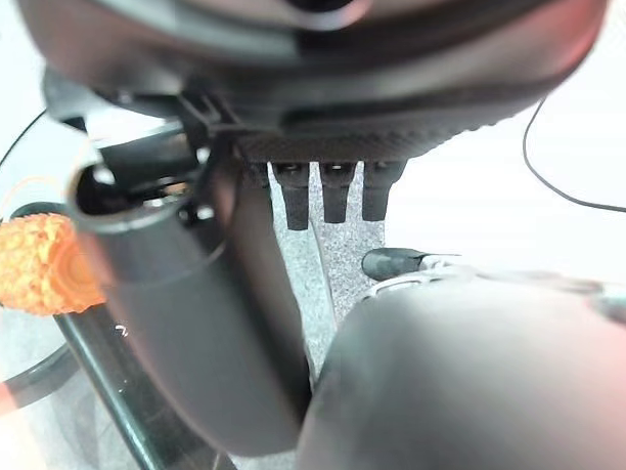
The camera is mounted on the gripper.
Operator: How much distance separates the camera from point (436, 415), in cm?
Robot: approximately 6.4 cm
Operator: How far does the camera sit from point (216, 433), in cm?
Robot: approximately 6.8 cm
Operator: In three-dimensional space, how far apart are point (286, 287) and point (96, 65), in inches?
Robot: approximately 1.9 in
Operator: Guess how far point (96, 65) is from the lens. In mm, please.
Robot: approximately 43 mm
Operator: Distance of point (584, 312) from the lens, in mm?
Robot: approximately 95 mm
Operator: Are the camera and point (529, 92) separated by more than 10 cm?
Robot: nope
